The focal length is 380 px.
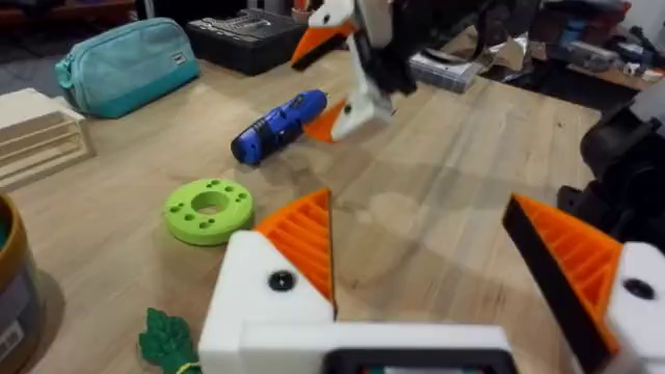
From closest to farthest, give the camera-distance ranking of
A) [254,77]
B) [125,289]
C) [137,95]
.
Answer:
[125,289]
[137,95]
[254,77]

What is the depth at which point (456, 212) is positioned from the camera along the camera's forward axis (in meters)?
0.46

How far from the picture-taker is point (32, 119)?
416mm

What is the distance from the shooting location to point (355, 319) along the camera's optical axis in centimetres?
32.8

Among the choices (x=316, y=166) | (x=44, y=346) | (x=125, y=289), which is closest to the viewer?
(x=44, y=346)

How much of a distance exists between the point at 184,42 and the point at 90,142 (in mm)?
284

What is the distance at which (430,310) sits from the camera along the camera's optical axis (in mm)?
346

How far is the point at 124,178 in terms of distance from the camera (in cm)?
43.4

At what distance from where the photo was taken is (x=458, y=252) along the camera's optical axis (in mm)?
410

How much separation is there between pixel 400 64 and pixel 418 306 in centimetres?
22.8

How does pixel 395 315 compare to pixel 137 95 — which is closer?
pixel 395 315

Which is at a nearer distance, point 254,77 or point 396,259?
point 396,259

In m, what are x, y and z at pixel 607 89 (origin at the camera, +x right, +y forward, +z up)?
(1.190, 1.619, 0.433)

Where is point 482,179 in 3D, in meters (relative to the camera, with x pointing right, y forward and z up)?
(0.215, 0.532, 0.016)

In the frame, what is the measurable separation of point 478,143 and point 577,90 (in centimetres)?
138.6

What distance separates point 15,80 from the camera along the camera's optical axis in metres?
1.24

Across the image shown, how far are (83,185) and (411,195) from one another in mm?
380

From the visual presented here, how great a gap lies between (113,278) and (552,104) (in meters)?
0.85

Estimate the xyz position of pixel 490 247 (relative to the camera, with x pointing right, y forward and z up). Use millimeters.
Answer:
(180, 422, -63)

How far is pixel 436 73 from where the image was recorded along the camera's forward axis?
786 millimetres

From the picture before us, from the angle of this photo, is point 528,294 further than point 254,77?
No

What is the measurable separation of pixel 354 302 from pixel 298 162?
0.22 metres

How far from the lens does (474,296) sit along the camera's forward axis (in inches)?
14.34
